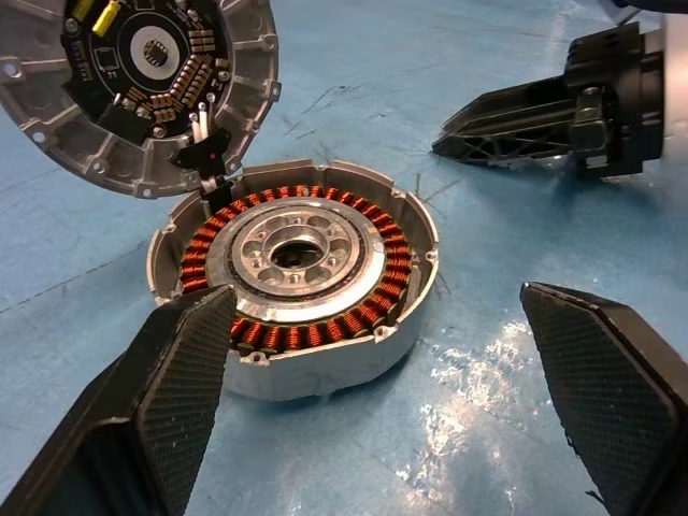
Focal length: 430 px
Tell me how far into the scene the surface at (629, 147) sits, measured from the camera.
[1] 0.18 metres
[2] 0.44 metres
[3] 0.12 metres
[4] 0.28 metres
1
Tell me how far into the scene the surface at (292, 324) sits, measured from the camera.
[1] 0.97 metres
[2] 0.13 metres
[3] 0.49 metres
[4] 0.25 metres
2
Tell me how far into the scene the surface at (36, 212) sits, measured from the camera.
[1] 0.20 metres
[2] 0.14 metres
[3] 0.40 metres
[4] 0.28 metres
1
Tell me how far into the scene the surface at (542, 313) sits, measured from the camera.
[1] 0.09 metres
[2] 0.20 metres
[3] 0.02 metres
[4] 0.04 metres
1
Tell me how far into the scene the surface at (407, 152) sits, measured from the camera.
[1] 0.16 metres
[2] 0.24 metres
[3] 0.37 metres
2
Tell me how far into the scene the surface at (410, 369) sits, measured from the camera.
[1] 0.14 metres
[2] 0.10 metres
1
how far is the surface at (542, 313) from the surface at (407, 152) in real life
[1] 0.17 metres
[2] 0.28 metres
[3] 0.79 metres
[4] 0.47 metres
1
